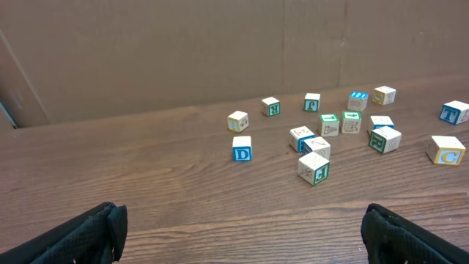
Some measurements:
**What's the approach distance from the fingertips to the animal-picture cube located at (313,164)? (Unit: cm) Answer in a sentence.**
The animal-picture cube located at (313,164) lies ahead of the gripper tips, along the gripper axis, by 20.2 centimeters.

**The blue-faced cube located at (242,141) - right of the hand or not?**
Yes.

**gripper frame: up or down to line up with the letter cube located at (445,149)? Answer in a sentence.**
In the gripper's frame, pointing straight at the letter cube located at (445,149) requires the gripper to move down.

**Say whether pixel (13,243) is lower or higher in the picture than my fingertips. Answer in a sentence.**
In the picture, pixel (13,243) appears lower than the fingertips.

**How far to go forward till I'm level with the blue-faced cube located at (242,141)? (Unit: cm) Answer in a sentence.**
Along the gripper's pointing direction, the blue-faced cube located at (242,141) lies ahead of the fingertips by 27.0 centimeters.

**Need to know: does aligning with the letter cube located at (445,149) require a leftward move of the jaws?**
No.

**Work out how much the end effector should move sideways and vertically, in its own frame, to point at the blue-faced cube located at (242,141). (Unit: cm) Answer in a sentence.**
The alignment correction needed for the blue-faced cube located at (242,141) in the end effector's frame is 1.1 centimeters right and 11.2 centimeters down.

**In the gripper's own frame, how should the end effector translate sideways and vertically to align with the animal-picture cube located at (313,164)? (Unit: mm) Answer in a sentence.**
In the tool frame, pointing the fingers straight at the animal-picture cube located at (313,164) calls for a shift of 107 millimeters right and 110 millimeters down.

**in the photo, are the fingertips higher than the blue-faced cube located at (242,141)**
No.

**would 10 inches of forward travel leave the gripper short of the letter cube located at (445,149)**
No.

